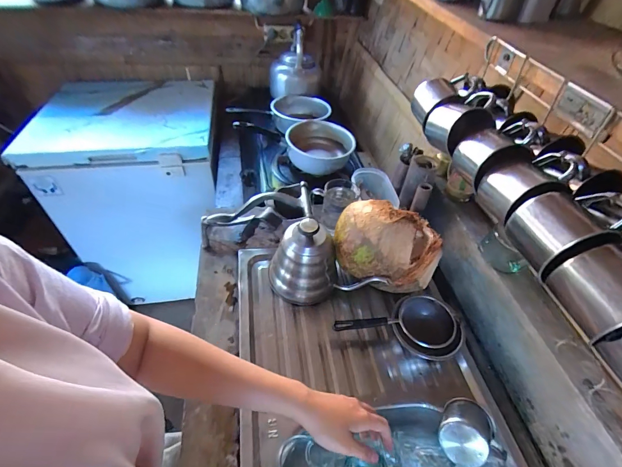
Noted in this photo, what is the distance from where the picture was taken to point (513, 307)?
21.18 inches

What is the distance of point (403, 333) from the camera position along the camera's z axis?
56.8cm

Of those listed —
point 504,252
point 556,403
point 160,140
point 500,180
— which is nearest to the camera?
point 500,180

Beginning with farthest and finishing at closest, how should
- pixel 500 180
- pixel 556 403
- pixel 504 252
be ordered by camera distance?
1. pixel 504 252
2. pixel 556 403
3. pixel 500 180

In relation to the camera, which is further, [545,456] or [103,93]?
[103,93]

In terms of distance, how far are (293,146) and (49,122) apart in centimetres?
84.2

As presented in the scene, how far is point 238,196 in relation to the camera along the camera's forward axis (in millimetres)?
1030

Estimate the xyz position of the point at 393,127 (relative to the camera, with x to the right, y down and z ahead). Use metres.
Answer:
(0.274, -0.351, 1.074)

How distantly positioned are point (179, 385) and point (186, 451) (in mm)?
152

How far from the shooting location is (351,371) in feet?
2.00

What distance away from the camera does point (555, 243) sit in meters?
0.28

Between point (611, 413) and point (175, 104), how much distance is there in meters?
1.37

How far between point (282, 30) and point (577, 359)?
1430 millimetres

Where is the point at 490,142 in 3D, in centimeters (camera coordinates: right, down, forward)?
(22.7, -11.5, 40.9)

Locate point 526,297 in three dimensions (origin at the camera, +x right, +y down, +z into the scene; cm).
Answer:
(35.8, 10.7, 53.8)

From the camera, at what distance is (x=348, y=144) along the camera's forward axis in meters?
0.96

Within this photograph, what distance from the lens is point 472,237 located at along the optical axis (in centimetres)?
62.9

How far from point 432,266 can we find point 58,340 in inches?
21.12

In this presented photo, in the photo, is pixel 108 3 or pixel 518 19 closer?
pixel 518 19

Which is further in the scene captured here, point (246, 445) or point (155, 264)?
point (155, 264)

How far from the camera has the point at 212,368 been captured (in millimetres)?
382

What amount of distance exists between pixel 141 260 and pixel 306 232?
93.6 centimetres

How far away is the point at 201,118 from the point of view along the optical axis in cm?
114.6
